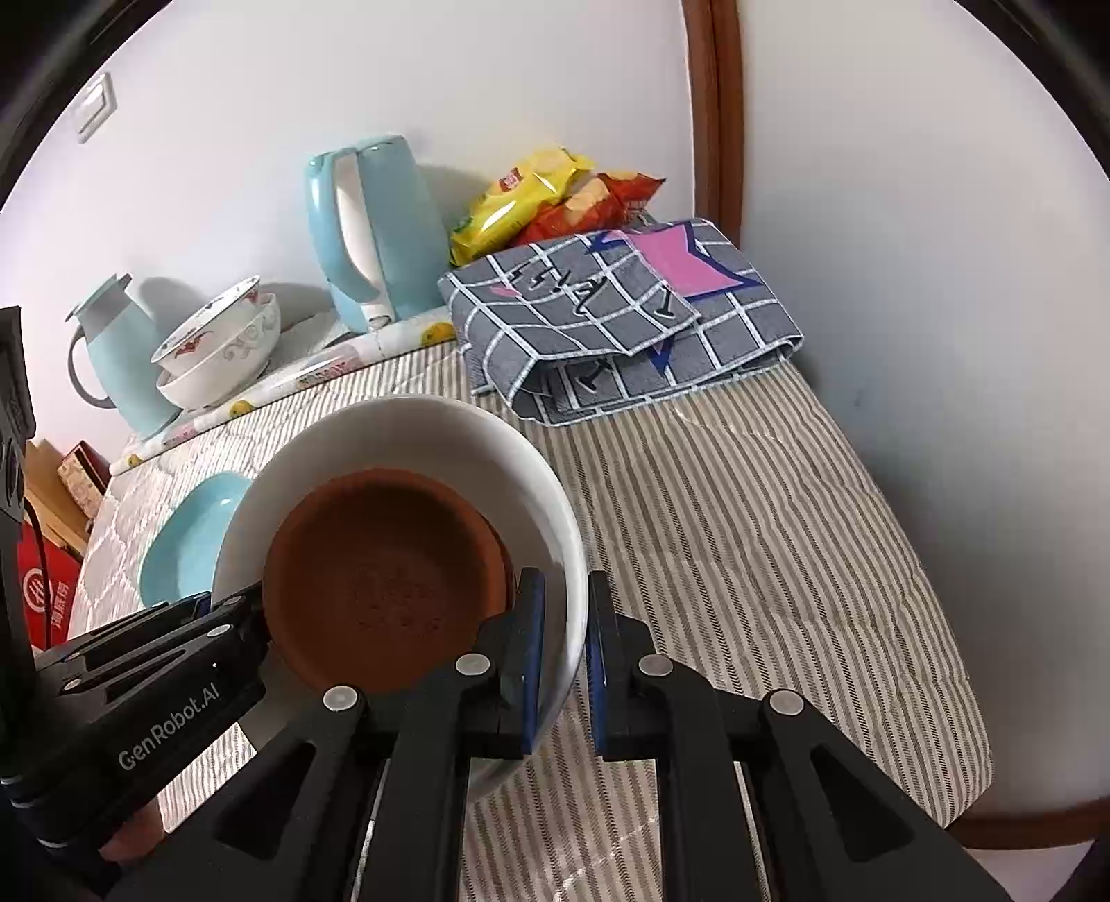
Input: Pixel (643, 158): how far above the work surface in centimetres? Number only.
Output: 10.2
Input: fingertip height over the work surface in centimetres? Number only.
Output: 10.2
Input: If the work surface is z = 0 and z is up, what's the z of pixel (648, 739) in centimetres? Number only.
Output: 14.6
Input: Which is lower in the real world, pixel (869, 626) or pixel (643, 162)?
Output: pixel (869, 626)
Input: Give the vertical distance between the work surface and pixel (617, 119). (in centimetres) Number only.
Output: 16.2
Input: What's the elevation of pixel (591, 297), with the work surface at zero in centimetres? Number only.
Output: 4.4
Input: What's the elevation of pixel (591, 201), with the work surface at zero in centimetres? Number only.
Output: 10.5
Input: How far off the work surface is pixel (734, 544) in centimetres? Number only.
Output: 0.0
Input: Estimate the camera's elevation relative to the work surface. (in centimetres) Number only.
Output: 22.7
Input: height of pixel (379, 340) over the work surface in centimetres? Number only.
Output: 2.6
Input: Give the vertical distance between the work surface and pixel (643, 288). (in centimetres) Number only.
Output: 4.7
